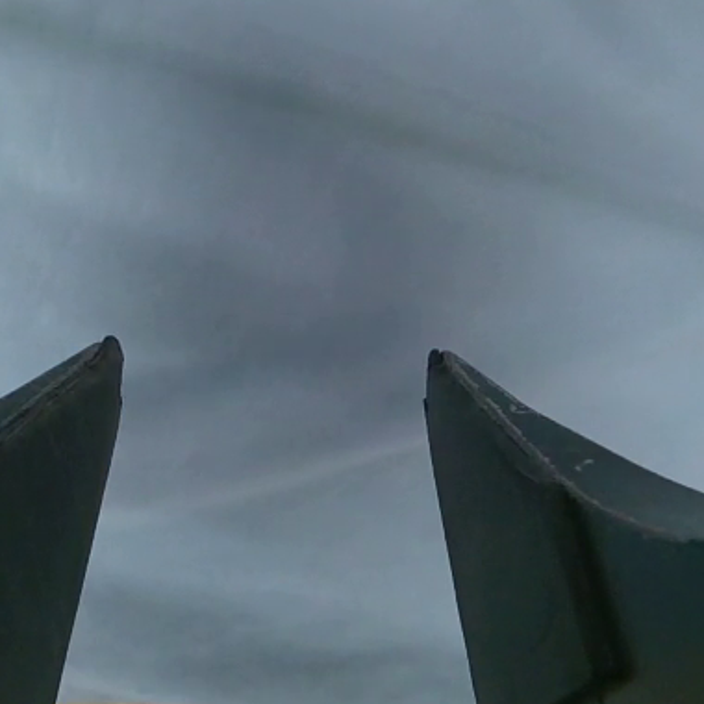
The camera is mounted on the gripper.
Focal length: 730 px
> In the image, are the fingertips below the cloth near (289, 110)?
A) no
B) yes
B) yes
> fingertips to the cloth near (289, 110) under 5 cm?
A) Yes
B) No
B) No
